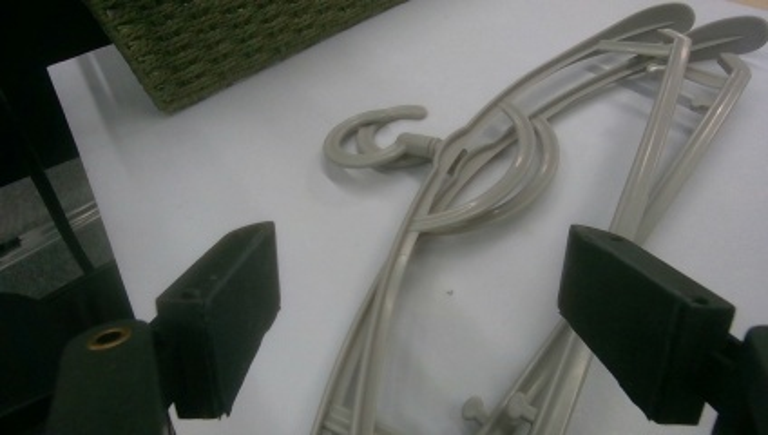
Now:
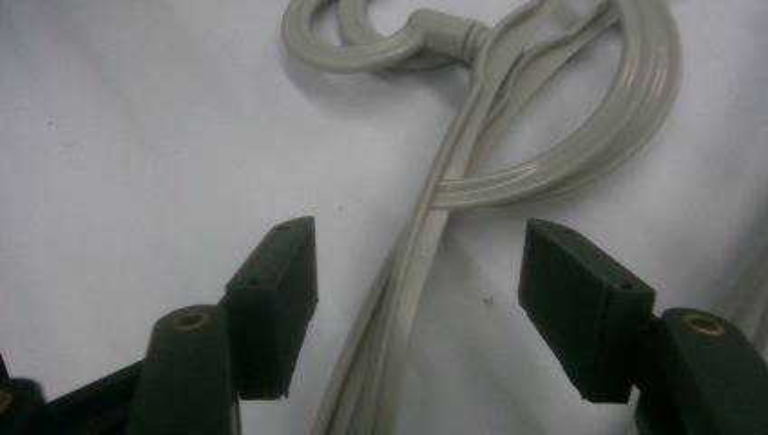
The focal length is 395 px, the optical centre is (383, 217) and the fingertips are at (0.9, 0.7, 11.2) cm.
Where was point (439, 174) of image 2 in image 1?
[412, 212]
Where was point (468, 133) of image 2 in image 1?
[430, 191]
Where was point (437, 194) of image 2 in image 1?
[411, 223]
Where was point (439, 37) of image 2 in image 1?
[414, 146]
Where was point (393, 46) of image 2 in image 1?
[388, 152]
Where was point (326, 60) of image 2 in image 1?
[348, 161]
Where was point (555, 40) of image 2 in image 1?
[484, 146]
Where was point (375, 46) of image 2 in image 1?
[378, 153]
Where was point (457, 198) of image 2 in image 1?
[425, 224]
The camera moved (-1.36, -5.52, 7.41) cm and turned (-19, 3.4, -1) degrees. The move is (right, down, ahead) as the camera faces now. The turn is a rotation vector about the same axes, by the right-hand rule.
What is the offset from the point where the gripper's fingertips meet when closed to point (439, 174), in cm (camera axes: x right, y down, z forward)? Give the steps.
In image 1: (412, 212)
Lens distortion: small
With the camera's turn undone = (412, 212) rotated by (19, -3.4, 1) degrees = (391, 76)
Shift in y = 76 - 174 = -98 px
Pixels from centre = 76 - 217 = -141 px
Depth = (focal length × move down - pixels from centre × move ahead) / shift = (395 × (-5.52) - (-141) × 7.41) / (-98) = (-2180.4 - (-1044.81)) / (-98) = -1135.59 / (-98) = 11.6 cm
Right of the camera = (x - centre x) × depth / focal length = (439 - 383) × 11.6 / 395 = 1.6 cm
Down from the camera = (y - centre y) × depth / focal length = (174 - 217) × 11.6 / 395 = -1.3 cm
From the fingertips = (right, down, depth) - fingertips = (1.6, -1.3, 11.6) - (0.9, 0.7, 11.2) = (0.7, -2.0, 0.4) cm
Would the fingertips close on that exact spot? maybe
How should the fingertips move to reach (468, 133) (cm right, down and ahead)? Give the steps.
In image 1: (430, 191)
Lens distortion: small
With the camera's turn undone = (430, 191) rotated by (19, -3.4, 1) degrees = (411, 52)
Shift in y = 52 - 133 = -81 px
Pixels from centre = 52 - 217 = -165 px
Depth = (focal length × move down - pixels from centre × move ahead) / shift = (395 × (-5.52) - (-165) × 7.41) / (-81) = (-2180.4 - (-1222.65)) / (-81) = -957.75 / (-81) = 11.8 cm
Right of the camera = (x - centre x) × depth / focal length = (468 - 383) × 11.8 / 395 = 2.5 cm
Down from the camera = (y - centre y) × depth / focal length = (133 - 217) × 11.8 / 395 = -2.5 cm
From the fingertips = (right, down, depth) - fingertips = (2.5, -2.5, 11.8) - (0.9, 0.7, 11.2) = (1.6, -3.2, 0.6) cm
Would the fingertips close on that exact spot? no
